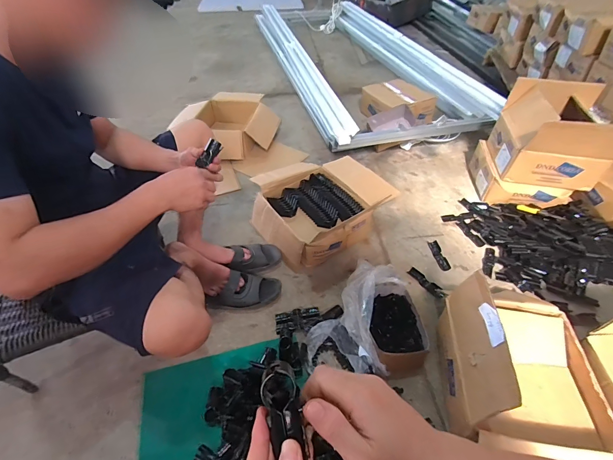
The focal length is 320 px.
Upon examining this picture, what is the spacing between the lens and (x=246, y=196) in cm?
134.7

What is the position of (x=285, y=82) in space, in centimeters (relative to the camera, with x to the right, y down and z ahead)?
(-13.7, -97.7, 213.7)

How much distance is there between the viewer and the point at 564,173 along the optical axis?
3.642 ft

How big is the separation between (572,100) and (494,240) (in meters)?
0.587

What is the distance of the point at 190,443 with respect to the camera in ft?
2.361

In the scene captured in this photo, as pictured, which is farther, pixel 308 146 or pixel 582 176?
pixel 308 146

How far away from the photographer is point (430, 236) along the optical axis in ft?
3.795

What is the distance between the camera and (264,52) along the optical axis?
2.439 meters

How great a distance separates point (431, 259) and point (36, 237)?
1.000 m

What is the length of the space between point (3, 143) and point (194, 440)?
679mm

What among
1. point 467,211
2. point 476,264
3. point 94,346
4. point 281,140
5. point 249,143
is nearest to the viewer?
point 94,346

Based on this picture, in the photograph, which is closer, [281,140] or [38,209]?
[38,209]

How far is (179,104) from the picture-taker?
2.082 m

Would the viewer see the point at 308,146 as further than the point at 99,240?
Yes

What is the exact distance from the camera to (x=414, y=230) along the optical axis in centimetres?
120.0

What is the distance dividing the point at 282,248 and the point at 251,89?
1.478 m

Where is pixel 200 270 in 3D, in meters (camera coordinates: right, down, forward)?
(-0.307, 0.119, 0.940)

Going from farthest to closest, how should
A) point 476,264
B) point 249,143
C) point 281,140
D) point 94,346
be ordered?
point 281,140
point 249,143
point 476,264
point 94,346

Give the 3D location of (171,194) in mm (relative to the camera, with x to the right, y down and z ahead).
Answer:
(-268, -70, 640)

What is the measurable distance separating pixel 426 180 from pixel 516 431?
980mm

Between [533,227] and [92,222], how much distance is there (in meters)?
1.274

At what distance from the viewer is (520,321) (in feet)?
2.790

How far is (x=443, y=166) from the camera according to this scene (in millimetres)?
1483
